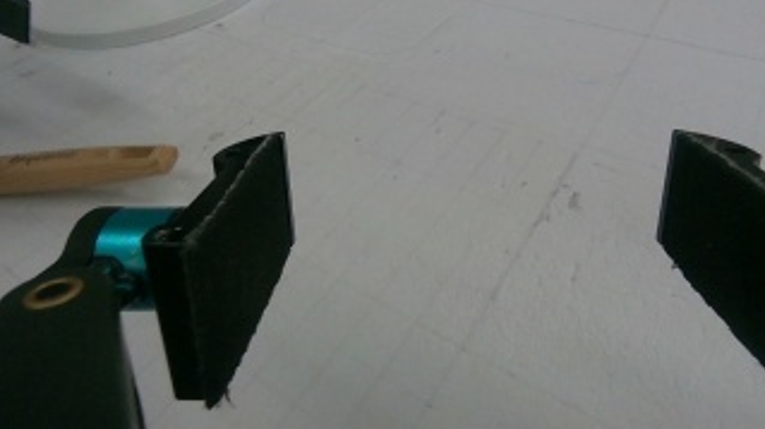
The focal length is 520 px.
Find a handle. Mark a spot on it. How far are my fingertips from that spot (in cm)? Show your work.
Where the fingertips would meet: at (462, 183), depth ≈ 11.2 cm
Handle: at (53, 171), depth ≈ 25.2 cm
Ahead = object depth − fingertip depth = 25.2 − 11.2 = 14.0 cm
Right of the fingertips ≈ -18.8 cm
Down from the fingertips ≈ 0.5 cm
Straight-line distance = √(ahead² + right² + down²) = √(14.0² + (-18.8)² + 0.5²) = 23.4 cm
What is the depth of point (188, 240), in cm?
6.7
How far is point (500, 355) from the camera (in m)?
0.19
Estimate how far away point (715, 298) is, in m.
0.09
